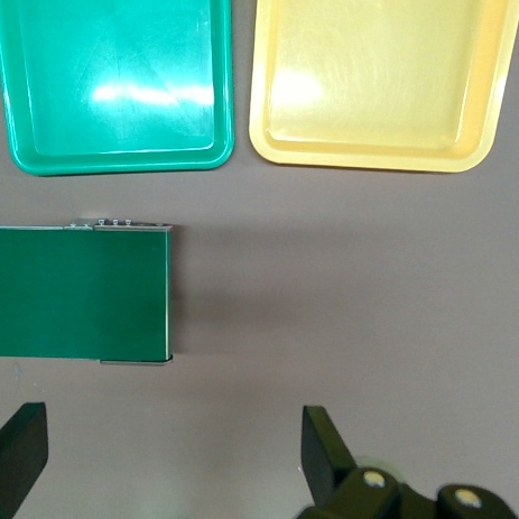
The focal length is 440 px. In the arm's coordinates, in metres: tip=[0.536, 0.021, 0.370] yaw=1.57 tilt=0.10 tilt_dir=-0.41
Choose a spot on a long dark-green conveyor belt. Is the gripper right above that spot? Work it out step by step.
Long dark-green conveyor belt: pixel (3, 292)
Spot straight below the gripper: (207, 244)
Gap right in the picture ~ -0.223 m
Gap up in the picture ~ -0.040 m
Picture right, in the arm's axes = (cos(yaw), sin(yaw)) = (cos(1.57), sin(1.57)) = (0.001, 1.000)
Picture up, in the arm's axes = (-sin(yaw), cos(yaw)) = (-1.000, 0.001)
Move = gap right * picture right + gap up * picture up = -0.223 * (0.001, 1.000) + (-0.040) * (-1.000, 0.001) = (0.040, -0.223) m
Target = tip + move = (0.536, 0.021) + (0.040, -0.223) = (0.576, -0.202) m
Distance to move = sqrt(0.040**2 + (-0.223)**2) = 0.227 m
Lined up (within 0.02 m)? 0.227 >= 0.02, so no
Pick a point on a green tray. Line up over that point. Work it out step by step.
Green tray: pixel (116, 79)
Spot straight below the gripper: (207, 244)
Gap right in the picture ~ -0.101 m
Gap up in the picture ~ 0.191 m
Picture right, in the arm's axes = (cos(yaw), sin(yaw)) = (cos(1.57), sin(1.57)) = (0.001, 1.000)
Picture up, in the arm's axes = (-sin(yaw), cos(yaw)) = (-1.000, 0.001)
Move = gap right * picture right + gap up * picture up = -0.101 * (0.001, 1.000) + 0.191 * (-1.000, 0.001) = (-0.191, -0.101) m
Target = tip + move = (0.536, 0.021) + (-0.191, -0.101) = (0.345, -0.080) m
Distance to move = sqrt((-0.191)**2 + (-0.101)**2) = 0.216 m
Lined up to begin with (within 0.02 m)? 0.216 >= 0.02, so no
